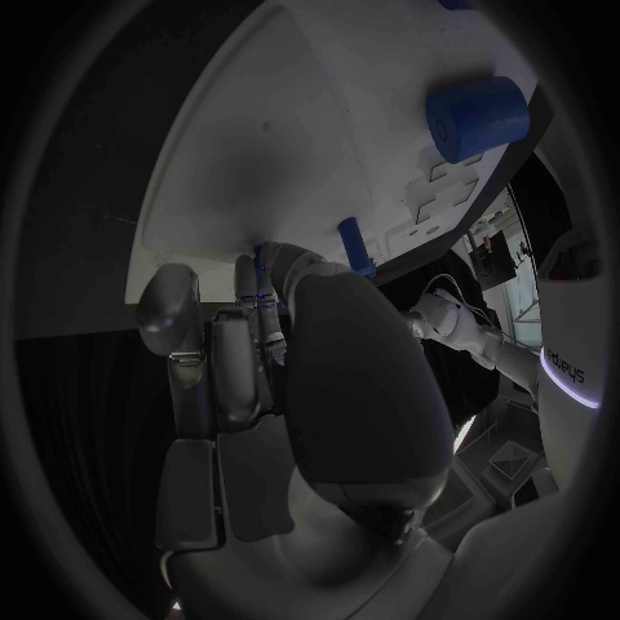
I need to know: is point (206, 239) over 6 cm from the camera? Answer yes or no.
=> yes
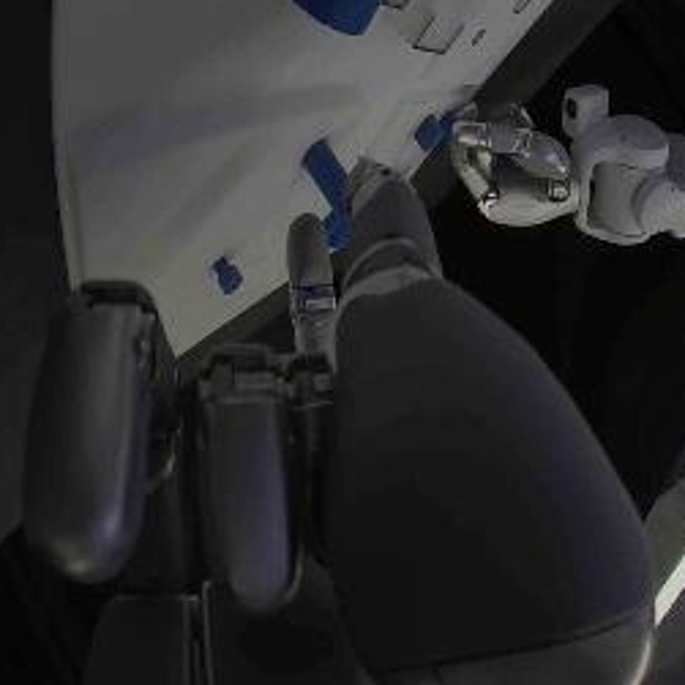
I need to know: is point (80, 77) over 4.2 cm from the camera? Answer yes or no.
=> yes
